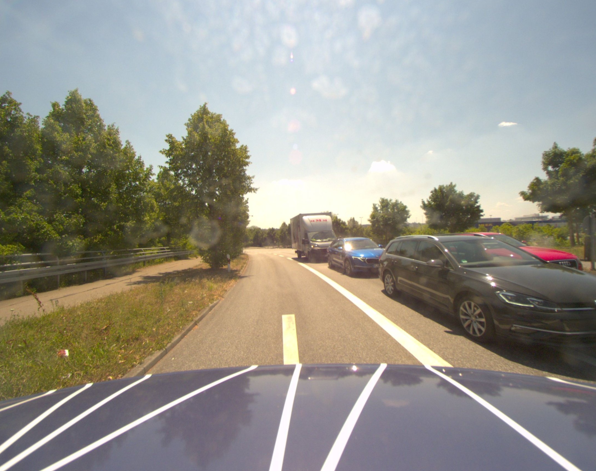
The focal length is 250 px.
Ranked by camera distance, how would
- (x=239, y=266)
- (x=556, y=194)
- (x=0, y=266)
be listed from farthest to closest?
(x=556, y=194)
(x=239, y=266)
(x=0, y=266)

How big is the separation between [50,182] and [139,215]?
3.85 metres

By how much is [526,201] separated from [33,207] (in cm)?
3063

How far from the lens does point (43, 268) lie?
891 cm

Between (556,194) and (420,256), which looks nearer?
(420,256)

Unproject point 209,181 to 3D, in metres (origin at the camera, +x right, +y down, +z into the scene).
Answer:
(-4.05, -2.45, 11.51)

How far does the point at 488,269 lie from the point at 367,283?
4.41m

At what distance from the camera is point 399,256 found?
567 cm

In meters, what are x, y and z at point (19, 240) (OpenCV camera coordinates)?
(-8.81, 0.17, 7.98)

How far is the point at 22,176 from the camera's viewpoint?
8455 mm

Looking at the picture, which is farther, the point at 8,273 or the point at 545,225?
the point at 545,225

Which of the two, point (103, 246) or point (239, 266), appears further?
point (239, 266)

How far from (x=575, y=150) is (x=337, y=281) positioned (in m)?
23.4

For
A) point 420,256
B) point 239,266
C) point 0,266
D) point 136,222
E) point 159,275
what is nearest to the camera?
point 420,256

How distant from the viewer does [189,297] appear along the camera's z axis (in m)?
6.87

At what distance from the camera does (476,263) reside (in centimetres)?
503

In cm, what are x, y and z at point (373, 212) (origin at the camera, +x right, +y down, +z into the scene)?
(1387, -416, 4574)

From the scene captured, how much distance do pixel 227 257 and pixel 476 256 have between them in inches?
396

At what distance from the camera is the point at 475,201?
106 ft

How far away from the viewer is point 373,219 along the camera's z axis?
44.6 meters

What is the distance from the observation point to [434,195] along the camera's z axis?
3564 centimetres

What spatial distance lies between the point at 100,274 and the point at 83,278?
1.66m

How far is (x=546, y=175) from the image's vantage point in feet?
65.3
